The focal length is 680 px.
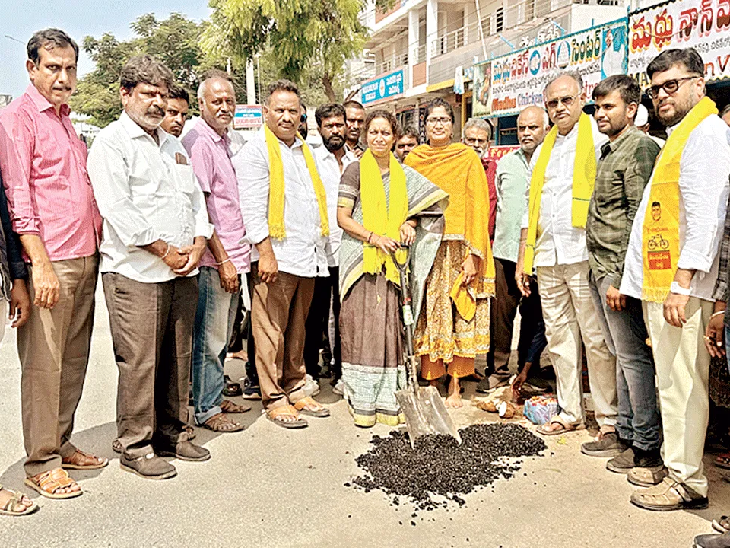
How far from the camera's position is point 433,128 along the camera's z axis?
4583 mm

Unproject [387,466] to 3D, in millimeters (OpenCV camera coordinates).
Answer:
(121, 1043, 3670)

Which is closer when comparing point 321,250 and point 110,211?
point 110,211

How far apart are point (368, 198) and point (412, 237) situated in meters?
0.39

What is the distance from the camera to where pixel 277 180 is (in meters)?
4.35

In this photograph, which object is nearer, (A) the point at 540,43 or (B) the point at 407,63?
(A) the point at 540,43

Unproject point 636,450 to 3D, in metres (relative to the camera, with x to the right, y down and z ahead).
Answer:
(1.45, 0.94, 3.64)

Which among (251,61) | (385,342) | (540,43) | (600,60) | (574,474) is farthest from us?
(251,61)

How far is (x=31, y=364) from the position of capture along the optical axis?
333 cm

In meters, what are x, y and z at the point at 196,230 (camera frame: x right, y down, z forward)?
(-0.93, -0.24, 3.74)

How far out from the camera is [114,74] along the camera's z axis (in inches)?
1363

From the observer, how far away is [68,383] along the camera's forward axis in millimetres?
3580

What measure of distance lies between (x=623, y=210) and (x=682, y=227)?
1.57ft

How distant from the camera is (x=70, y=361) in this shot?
3.56m

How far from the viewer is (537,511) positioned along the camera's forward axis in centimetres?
321

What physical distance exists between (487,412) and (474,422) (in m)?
0.21

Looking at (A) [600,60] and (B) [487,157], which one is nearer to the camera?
(B) [487,157]

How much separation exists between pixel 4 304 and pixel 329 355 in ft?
9.89

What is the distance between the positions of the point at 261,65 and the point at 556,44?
9779 mm

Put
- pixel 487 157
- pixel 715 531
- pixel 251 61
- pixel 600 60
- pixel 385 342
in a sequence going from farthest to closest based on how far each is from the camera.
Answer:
pixel 251 61 → pixel 600 60 → pixel 487 157 → pixel 385 342 → pixel 715 531

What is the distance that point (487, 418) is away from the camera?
4529 millimetres

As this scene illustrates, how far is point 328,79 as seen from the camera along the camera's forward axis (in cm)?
1631

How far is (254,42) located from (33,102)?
13.2m
